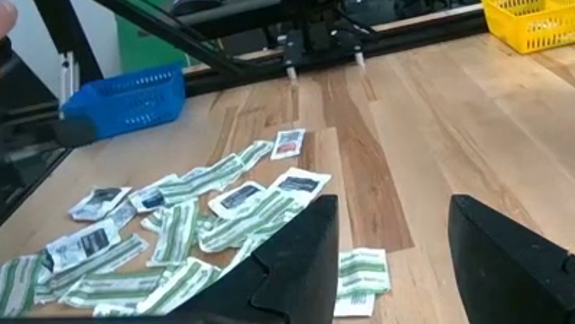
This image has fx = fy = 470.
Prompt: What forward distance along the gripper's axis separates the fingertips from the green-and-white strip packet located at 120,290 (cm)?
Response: 19.0 cm

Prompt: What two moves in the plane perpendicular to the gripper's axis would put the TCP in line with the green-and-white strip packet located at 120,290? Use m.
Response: left: 0.186 m, then down: 0.177 m

